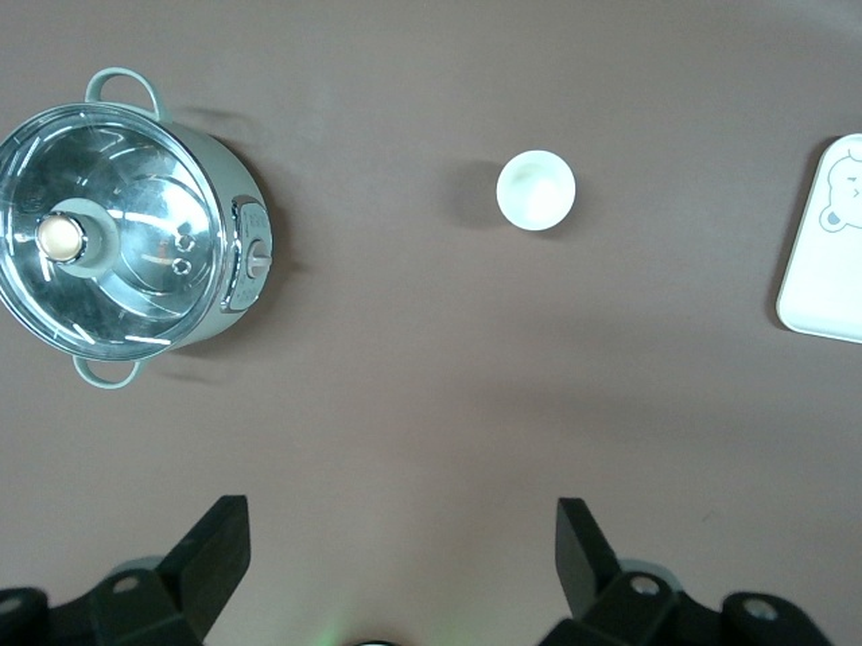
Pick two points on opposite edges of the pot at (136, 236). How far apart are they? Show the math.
Real span ≈ 26.6 cm
Edge pixels: (7, 305), (231, 153)
Apparent span = √((231 - 7)² + (305 - 153)²) = 271 px
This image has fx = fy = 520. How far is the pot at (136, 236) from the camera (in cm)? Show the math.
Depth = focal length × real span / apparent span = 520 × 26.6 / 271 = 51.0 cm
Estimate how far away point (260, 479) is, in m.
0.675
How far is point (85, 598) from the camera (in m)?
0.106
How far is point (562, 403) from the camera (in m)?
0.637
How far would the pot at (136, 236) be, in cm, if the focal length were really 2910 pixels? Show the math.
Depth = focal length × real span / apparent span = 2910 × 26.6 / 271 = 285.6 cm
